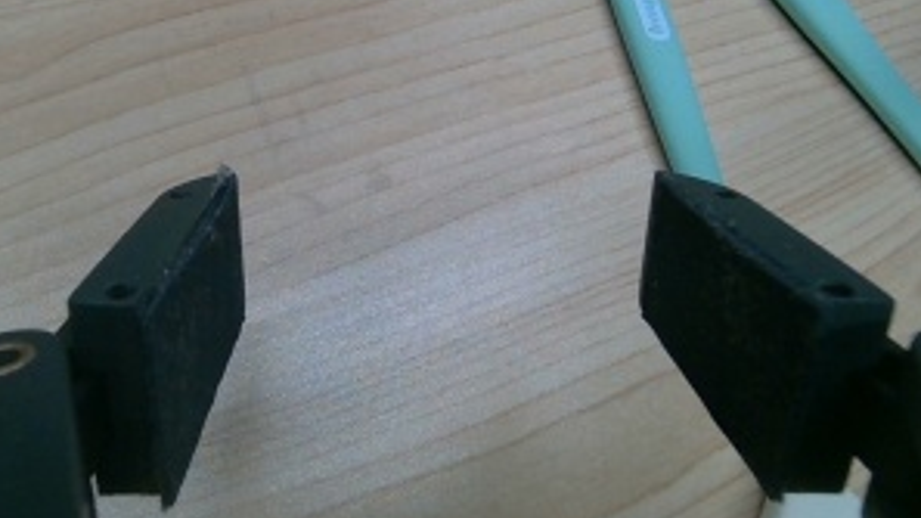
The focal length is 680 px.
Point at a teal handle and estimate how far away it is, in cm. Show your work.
Pixel: (643, 17)
Opposite edges: (634, 64), (681, 47)
Span in pixels = sqrt((681 - 634)^2 + (64 - 47)^2) = 50 px
Real span: about 1.3 cm
Depth = focal length * real span / span in pixels = 680 * 1.3 / 50 = 17.7 cm
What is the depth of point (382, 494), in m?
0.126
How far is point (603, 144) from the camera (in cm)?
16.7
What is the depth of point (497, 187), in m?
0.158
